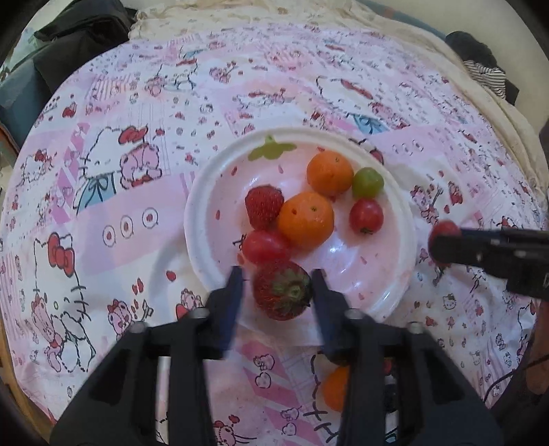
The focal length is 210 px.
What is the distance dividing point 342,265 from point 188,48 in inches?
20.51

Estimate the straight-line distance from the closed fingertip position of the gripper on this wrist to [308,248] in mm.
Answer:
42

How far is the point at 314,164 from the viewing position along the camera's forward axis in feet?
0.602

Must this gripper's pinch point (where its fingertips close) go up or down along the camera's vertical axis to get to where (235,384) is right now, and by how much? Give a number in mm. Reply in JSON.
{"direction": "down", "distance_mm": 78}

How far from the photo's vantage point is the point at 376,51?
0.422 meters

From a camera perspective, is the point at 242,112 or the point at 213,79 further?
the point at 213,79

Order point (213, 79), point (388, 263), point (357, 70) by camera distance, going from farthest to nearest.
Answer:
1. point (357, 70)
2. point (213, 79)
3. point (388, 263)

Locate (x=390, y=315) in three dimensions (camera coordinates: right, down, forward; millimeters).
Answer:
(98, 81, 147)

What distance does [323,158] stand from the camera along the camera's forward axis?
0.592ft

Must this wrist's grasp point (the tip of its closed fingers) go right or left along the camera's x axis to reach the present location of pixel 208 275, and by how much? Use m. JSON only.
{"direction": "left", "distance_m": 0.045}

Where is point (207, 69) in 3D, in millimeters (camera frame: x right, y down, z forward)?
(-116, -255, 276)

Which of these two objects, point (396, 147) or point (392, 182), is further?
point (396, 147)

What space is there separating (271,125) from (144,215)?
153 mm

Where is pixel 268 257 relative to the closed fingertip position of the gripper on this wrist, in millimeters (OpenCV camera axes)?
(-5, -8, 18)

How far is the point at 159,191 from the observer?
6.22 inches

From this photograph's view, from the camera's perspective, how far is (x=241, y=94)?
0.813 ft

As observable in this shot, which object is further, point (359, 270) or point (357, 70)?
point (357, 70)

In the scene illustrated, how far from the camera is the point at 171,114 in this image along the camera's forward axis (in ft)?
0.697

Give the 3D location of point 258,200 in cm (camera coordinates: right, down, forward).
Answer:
(-1.3, -1.6, 16.2)

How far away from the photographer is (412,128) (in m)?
0.239

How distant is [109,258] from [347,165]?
22.3 centimetres

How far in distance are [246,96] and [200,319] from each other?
0.882 ft

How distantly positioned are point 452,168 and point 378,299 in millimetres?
223

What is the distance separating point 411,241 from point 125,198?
258 millimetres

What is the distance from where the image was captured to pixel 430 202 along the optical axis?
0.199 metres

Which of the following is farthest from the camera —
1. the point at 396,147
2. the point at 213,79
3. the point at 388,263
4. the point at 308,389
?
the point at 213,79

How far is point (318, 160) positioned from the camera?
182 millimetres
